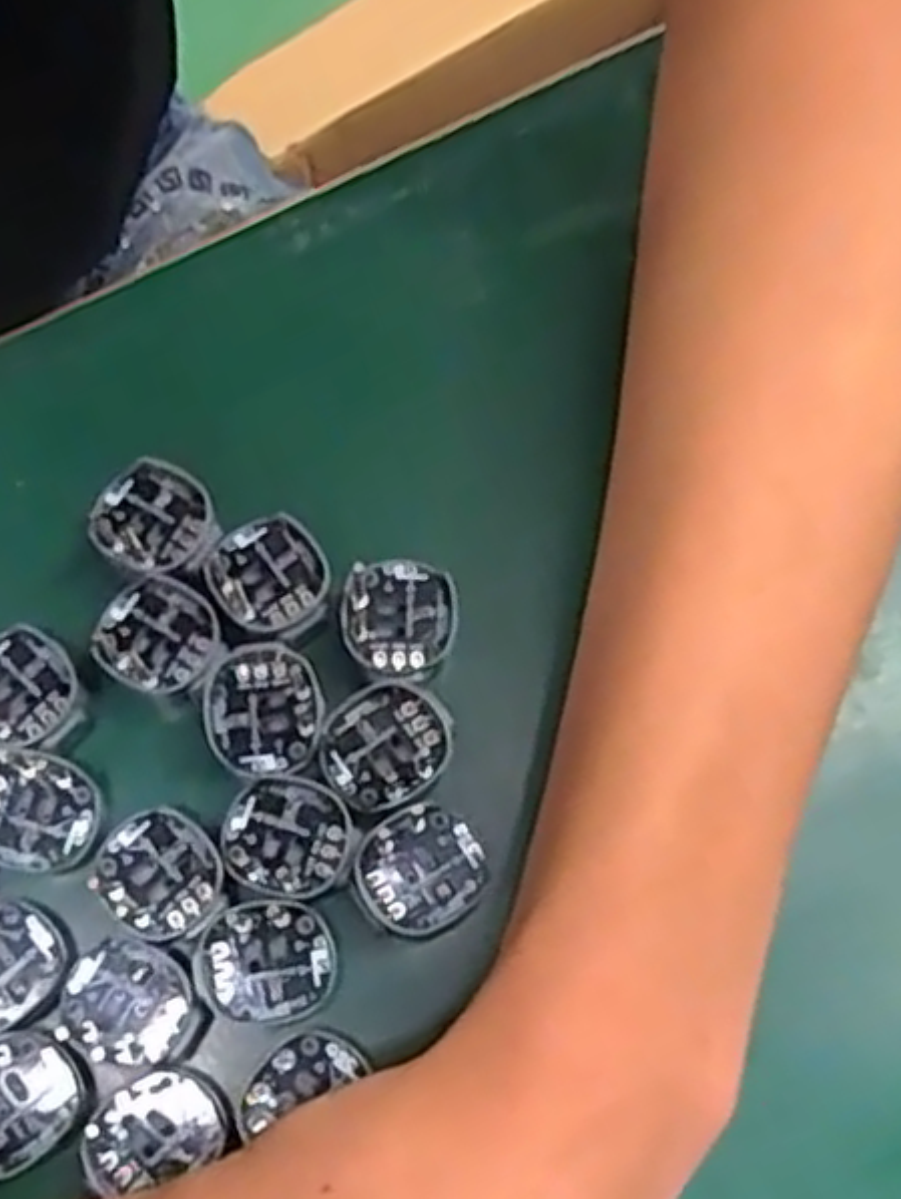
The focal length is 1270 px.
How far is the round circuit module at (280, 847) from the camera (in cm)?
26.6
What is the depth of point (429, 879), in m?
0.26
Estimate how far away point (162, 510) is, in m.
0.28
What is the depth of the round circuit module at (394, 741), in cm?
26.9
